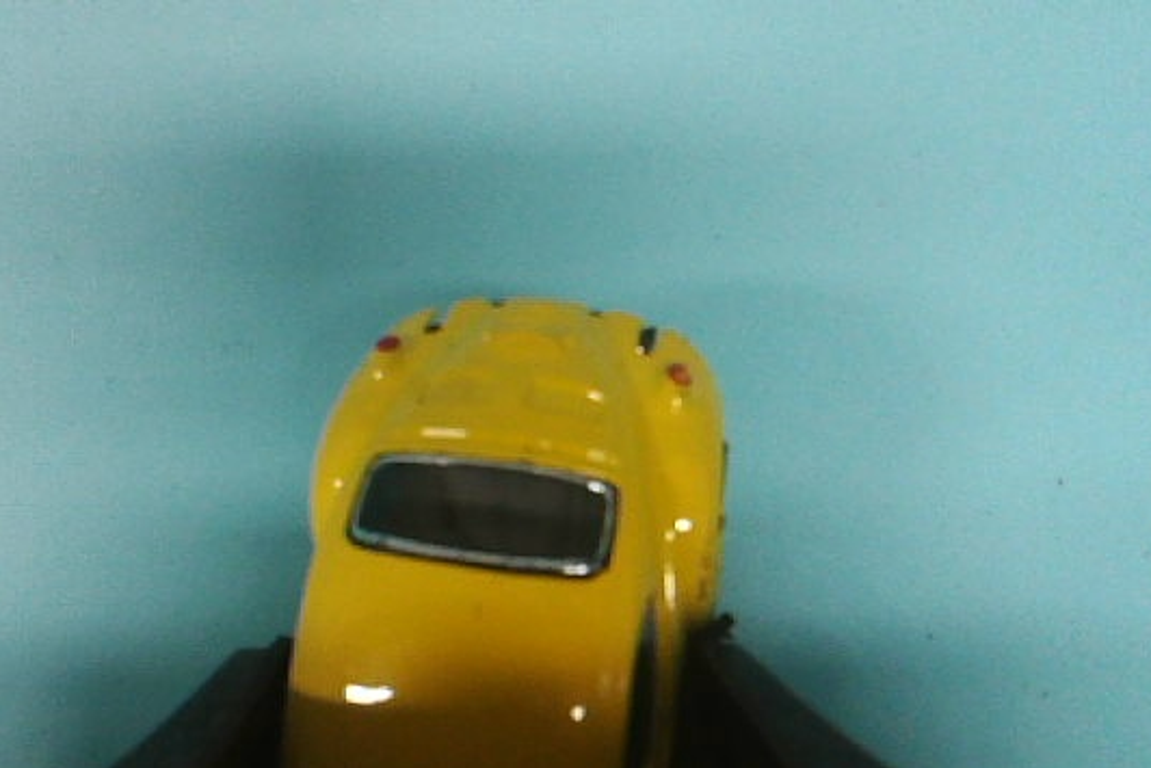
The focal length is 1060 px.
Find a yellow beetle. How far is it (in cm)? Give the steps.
Location: (518, 507)
Edge pixels: (295, 654), (673, 698)
Apparent span = √((673 − 295)² + (698 − 654)²) = 381 px
Actual span ≈ 4.1 cm
Distance from the camera = focal length × actual span / apparent span = 1060 × 4.1 / 381 = 11.4 cm
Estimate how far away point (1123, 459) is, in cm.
16.8
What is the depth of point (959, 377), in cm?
16.9
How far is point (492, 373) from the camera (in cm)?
11.9
